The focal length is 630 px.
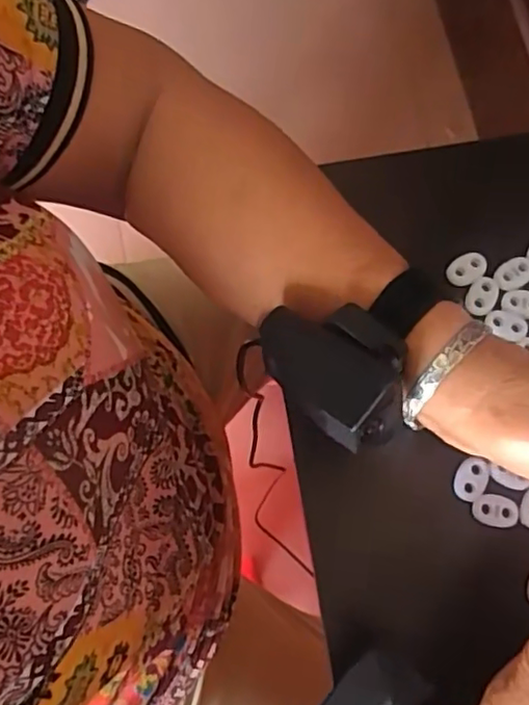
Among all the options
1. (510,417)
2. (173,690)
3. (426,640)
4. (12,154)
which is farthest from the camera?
(173,690)

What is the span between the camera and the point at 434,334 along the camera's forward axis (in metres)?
0.26

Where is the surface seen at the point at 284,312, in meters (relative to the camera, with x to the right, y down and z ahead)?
(0.009, -0.017, 0.272)

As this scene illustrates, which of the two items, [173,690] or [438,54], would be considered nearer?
[173,690]

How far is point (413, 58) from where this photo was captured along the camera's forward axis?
1602mm

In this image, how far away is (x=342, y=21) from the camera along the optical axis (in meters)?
1.70

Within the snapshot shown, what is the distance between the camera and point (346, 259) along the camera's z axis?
277mm

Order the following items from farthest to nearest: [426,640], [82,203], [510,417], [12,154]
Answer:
1. [82,203]
2. [426,640]
3. [12,154]
4. [510,417]

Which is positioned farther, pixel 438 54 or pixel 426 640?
pixel 438 54

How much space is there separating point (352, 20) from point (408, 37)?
0.596 feet

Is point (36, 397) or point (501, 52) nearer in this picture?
point (36, 397)

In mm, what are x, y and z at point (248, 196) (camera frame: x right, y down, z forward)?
(-7, -71, 289)

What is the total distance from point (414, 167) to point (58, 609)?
0.30 m

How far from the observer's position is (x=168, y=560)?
36.7 cm

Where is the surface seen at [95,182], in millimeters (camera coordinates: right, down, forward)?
(-90, -91, 342)

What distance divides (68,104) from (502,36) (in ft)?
4.52

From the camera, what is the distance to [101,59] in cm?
30.6

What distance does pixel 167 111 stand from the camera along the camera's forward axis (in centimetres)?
30.4

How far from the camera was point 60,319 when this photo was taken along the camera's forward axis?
0.27 m

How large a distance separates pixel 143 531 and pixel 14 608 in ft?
0.36

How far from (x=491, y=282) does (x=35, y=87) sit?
24.2 centimetres

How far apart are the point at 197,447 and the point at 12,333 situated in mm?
191

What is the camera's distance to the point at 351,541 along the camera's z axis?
324 millimetres
